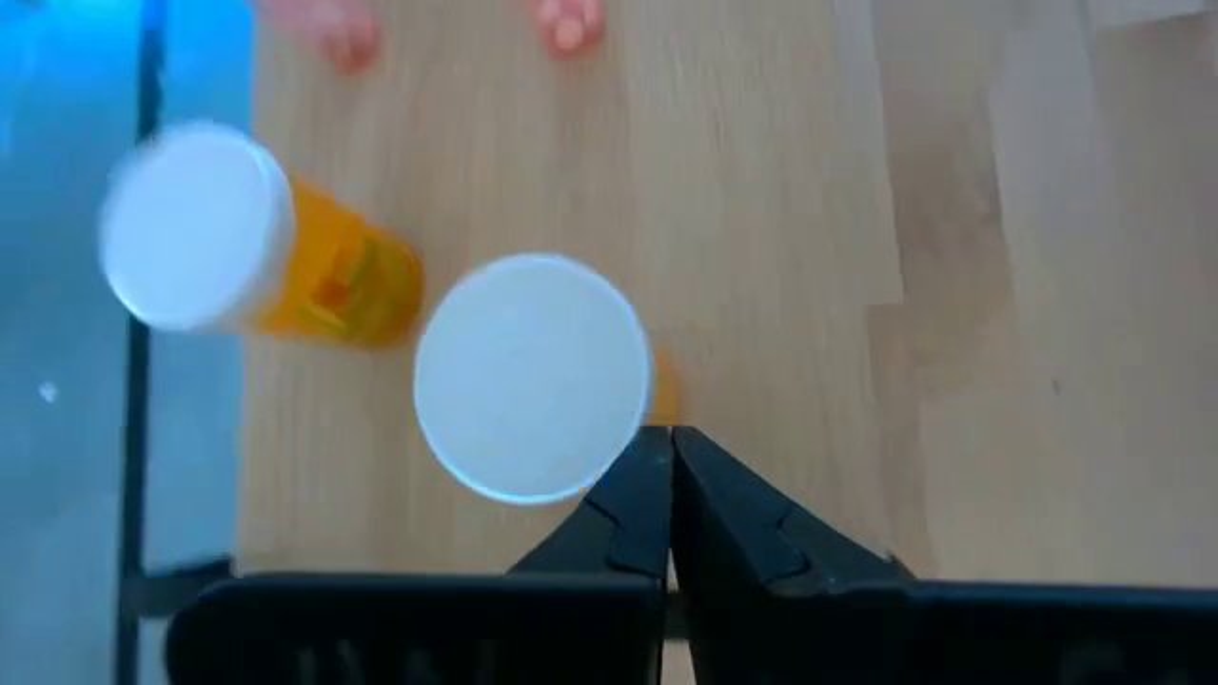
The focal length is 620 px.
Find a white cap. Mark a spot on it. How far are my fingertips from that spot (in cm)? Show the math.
Where the fingertips would meet: pixel (670, 457), depth ~ 11.0 cm
White cap: pixel (535, 352), depth ~ 11.8 cm
Forward = object depth - fingertip depth = 11.8 - 11.0 = 0.8 cm
Right of the fingertips ~ -2.5 cm
Down from the fingertips ~ -1.8 cm
Total distance = sqrt(forward**2 + right**2 + down**2) = sqrt(0.8**2 + (-2.5)**2 + (-1.8)**2) = 3.2 cm
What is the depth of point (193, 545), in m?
1.336
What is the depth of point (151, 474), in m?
1.382
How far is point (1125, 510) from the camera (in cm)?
26.5
